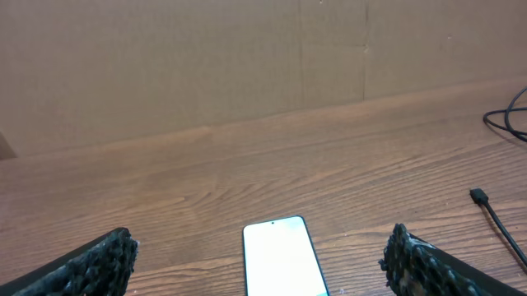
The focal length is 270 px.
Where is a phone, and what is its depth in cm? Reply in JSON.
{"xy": [282, 266], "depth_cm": 27.0}
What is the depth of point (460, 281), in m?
0.064
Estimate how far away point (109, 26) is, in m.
0.514
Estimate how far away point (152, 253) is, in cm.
31.6
